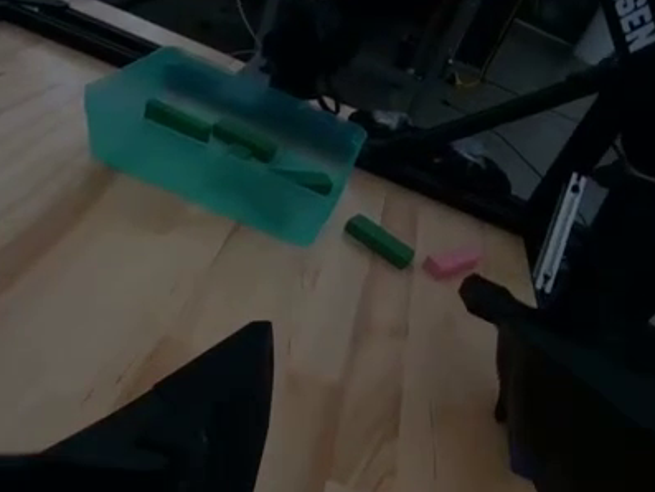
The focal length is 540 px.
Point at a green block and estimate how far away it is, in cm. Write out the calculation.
Pixel: (365, 231)
Edge pixels: (350, 220), (410, 262)
Span in the image = √((410 - 350)² + (262 - 220)²) = 73 px
Physical span ≈ 7.7 cm
Depth = focal length × physical span / span in the image = 540 × 7.7 / 73 = 57.0 cm
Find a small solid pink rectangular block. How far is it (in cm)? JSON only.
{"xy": [446, 264], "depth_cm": 57.7}
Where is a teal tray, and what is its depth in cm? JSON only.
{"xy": [220, 180], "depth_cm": 49.9}
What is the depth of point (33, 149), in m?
0.499
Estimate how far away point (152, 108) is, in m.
0.591
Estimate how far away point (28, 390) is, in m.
0.325
